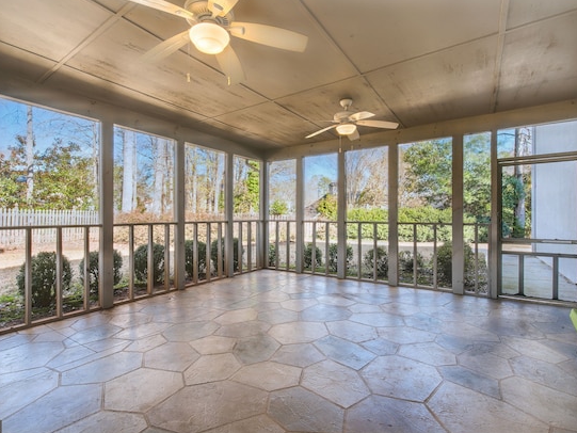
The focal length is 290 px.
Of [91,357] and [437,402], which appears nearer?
[437,402]

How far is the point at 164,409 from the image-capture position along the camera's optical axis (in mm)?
1902

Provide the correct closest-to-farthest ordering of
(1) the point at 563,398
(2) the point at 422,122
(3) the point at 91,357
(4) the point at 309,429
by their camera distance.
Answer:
(4) the point at 309,429 → (1) the point at 563,398 → (3) the point at 91,357 → (2) the point at 422,122

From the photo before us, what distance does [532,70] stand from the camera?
10.6 ft

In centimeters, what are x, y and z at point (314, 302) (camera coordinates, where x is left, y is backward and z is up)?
(-37, -432, -128)

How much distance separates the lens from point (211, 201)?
571cm

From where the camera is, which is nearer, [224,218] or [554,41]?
[554,41]

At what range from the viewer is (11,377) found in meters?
2.20

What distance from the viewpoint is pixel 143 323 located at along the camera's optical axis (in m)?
3.38

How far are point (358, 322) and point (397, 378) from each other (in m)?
1.18

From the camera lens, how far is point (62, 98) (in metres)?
3.45

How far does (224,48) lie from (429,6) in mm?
1566

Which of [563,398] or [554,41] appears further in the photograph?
[554,41]

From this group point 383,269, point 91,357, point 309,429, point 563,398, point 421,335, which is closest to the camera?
point 309,429

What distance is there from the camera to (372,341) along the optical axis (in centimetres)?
299

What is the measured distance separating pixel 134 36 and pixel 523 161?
534 cm

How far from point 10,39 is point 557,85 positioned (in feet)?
19.2

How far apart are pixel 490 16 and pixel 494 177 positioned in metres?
3.01

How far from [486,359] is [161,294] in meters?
4.34

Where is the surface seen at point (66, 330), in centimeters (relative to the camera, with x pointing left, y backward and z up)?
(253, -316, -129)

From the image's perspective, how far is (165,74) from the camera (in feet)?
10.3

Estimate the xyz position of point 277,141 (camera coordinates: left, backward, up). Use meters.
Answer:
(0.24, -6.11, 1.60)

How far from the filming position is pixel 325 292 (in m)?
4.88
